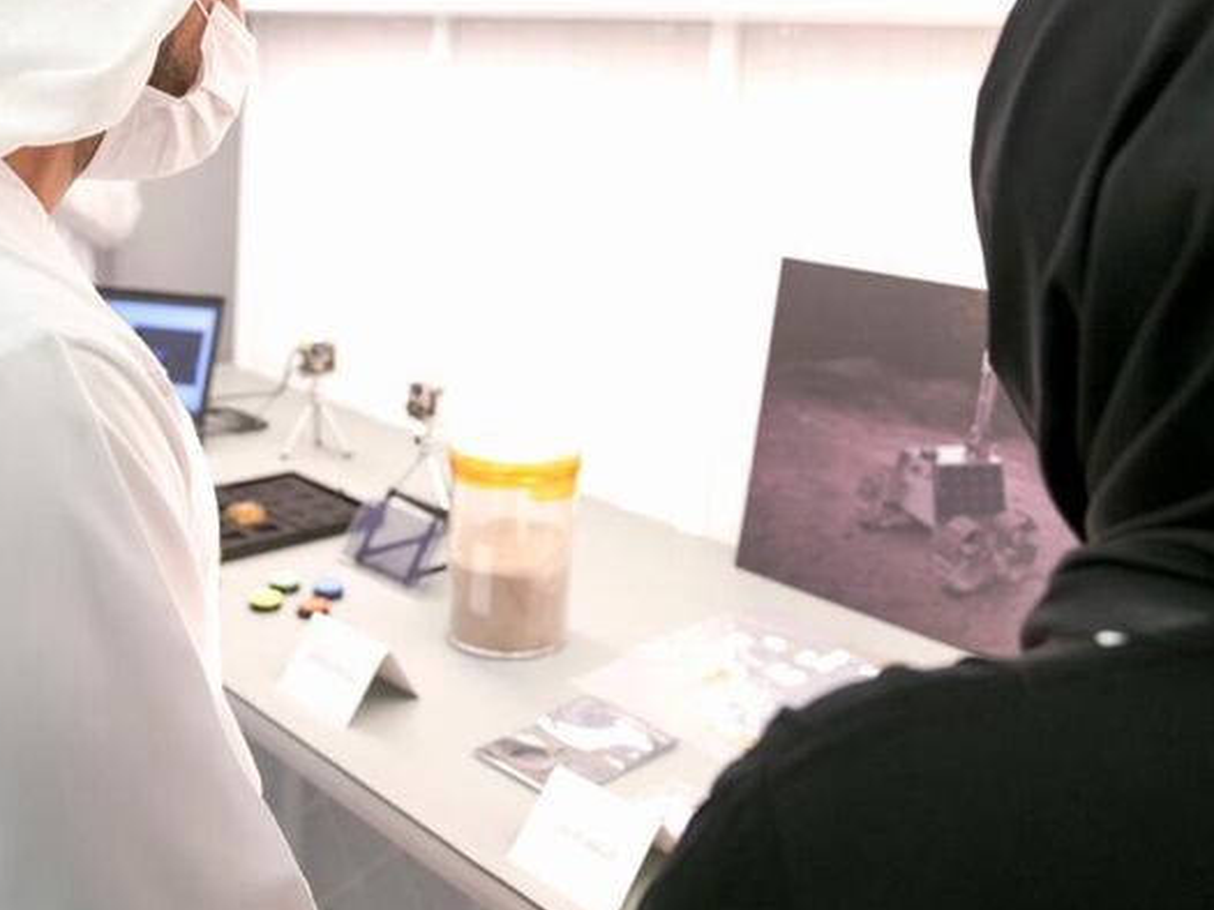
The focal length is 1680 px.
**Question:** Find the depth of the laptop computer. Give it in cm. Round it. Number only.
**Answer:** 214

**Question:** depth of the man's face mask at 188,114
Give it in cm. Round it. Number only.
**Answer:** 115

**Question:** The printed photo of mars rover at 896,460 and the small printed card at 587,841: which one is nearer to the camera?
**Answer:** small printed card

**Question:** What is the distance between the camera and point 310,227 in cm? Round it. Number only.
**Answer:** 233

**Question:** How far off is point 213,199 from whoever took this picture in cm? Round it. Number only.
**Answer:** 246

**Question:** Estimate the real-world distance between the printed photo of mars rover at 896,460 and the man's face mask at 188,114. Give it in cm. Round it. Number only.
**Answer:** 75

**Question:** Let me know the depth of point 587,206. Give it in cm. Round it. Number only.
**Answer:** 189

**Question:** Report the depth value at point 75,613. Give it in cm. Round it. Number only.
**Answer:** 87

